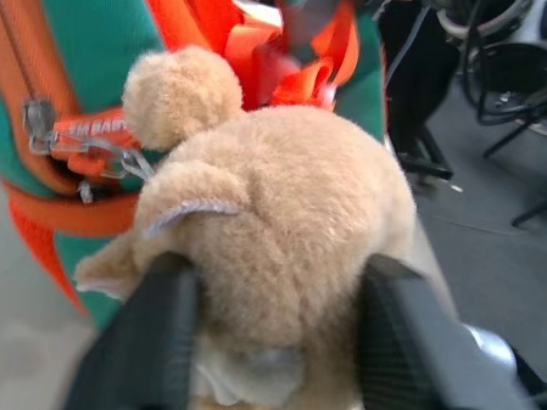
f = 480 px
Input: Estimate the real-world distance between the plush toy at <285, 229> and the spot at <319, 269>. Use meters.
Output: 0.009
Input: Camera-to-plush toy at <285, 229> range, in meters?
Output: 0.082
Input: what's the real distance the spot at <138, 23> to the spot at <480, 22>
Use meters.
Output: 0.315
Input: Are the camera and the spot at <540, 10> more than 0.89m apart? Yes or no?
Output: no
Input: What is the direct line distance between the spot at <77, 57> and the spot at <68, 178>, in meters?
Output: 0.038
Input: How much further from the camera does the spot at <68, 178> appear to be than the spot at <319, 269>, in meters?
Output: 0.064
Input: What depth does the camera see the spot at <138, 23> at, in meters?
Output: 0.128
